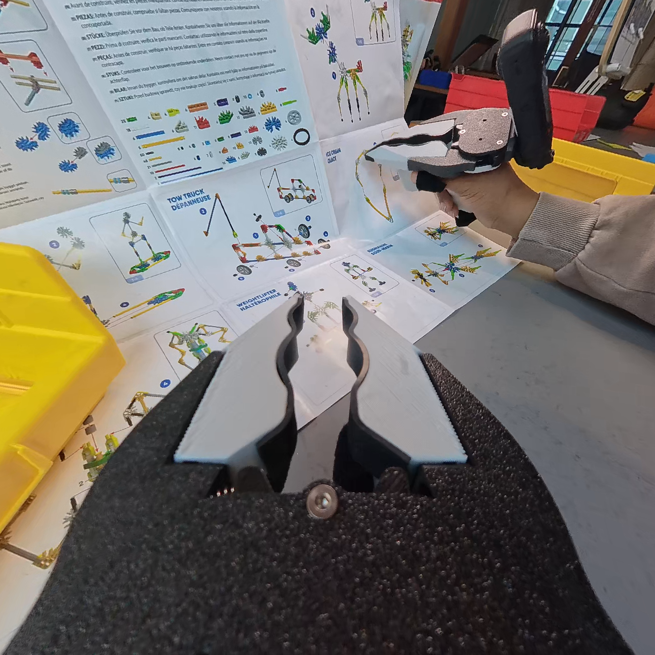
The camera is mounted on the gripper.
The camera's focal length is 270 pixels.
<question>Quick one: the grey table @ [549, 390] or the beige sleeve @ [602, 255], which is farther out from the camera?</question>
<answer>The beige sleeve is further.</answer>
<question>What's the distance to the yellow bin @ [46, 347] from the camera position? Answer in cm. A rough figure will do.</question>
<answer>Around 16cm.</answer>
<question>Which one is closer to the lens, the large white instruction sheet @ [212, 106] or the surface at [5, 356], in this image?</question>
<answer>The surface at [5, 356] is closest.</answer>
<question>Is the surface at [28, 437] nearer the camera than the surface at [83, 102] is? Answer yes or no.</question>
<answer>Yes.</answer>
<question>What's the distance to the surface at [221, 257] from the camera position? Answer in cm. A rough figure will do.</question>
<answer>Close to 30cm.</answer>
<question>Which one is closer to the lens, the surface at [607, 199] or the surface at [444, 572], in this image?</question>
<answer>The surface at [444, 572] is the nearer one.</answer>
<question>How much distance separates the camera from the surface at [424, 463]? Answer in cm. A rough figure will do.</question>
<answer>Maybe 6cm.</answer>
